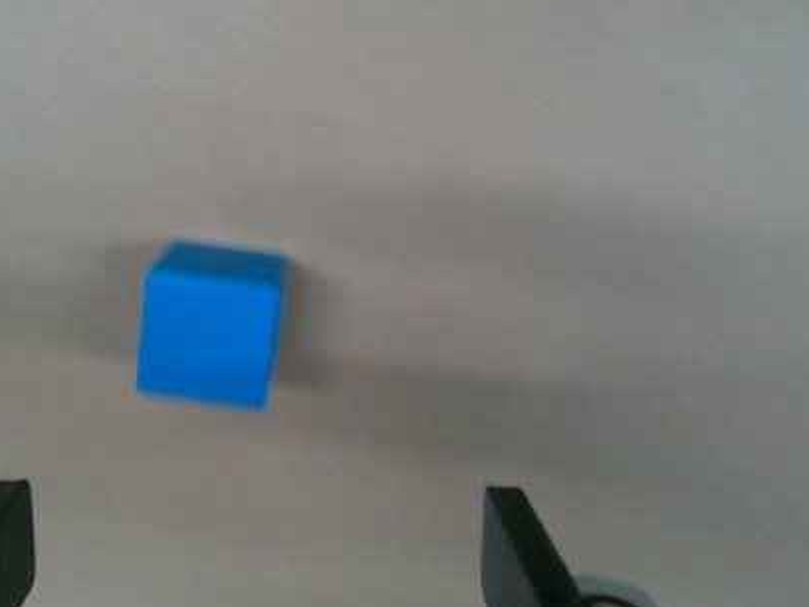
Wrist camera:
Operator: Tell me the horizontal and vertical moves to align the end effector with the blue block. A rough figure will do.
Robot: 3 cm left, 2 cm up
Operator: Going 30 cm along the direction the fingers point: short of the blue block still?
Robot: no
